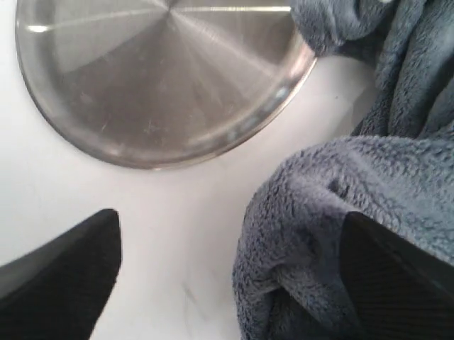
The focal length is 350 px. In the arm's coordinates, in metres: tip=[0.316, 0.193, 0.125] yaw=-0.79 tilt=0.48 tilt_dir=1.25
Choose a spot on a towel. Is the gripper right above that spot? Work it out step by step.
Towel: at (404, 129)
Spot straight below the gripper: (268, 216)
Offset right in the image ≈ 0.081 m
Offset up in the image ≈ 0.056 m
Image right, in the arm's axes = (cos(yaw), sin(yaw)) = (cos(-0.79), sin(-0.79)) = (0.704, -0.710)
Image up, in the arm's axes = (-sin(yaw), cos(yaw)) = (0.710, 0.704)
Move = offset right × image right + offset up × image up = 0.081 × (0.704, -0.710) + 0.056 × (0.710, 0.704) = (0.097, -0.018) m
Target = tip + move = (0.316, 0.193) + (0.097, -0.018) = (0.413, 0.175) m
Distance to move = √(0.097² + (-0.018)²) = 0.099 m
Lined up (within 0.02 m)? 0.099 ≥ 0.02, so no
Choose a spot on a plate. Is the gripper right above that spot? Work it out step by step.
Plate: at (150, 84)
Spot straight below the gripper: (268, 216)
Offset right in the image ≈ -0.097 m
Offset up in the image ≈ 0.103 m
Image right, in the arm's axes = (cos(yaw), sin(yaw)) = (cos(-0.79), sin(-0.79)) = (0.704, -0.710)
Image up, in the arm's axes = (-sin(yaw), cos(yaw)) = (0.710, 0.704)
Move = offset right × image right + offset up × image up = -0.097 × (0.704, -0.710) + 0.103 × (0.710, 0.704) = (0.005, 0.141) m
Target = tip + move = (0.316, 0.193) + (0.005, 0.141) = (0.321, 0.334) m
Distance to move = √(0.005² + 0.141²) = 0.141 m
Lined up (within 0.02 m)? 0.141 ≥ 0.02, so no
